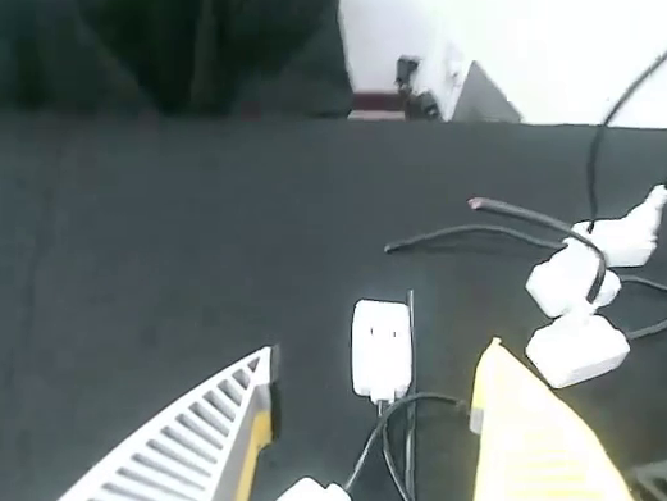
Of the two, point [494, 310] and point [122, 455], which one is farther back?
Of point [494, 310] and point [122, 455], the more remote from the camera is point [494, 310].

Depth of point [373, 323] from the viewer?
The camera's distance to point [373, 323] comes out to 12.4 in.

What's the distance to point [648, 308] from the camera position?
Seen from the camera, point [648, 308] lies at a depth of 15.1 in.

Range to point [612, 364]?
Looking through the camera, point [612, 364] is about 13.1 in away.

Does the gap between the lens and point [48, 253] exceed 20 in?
no

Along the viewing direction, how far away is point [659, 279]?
The camera depth at point [659, 279] is 16.0 in.

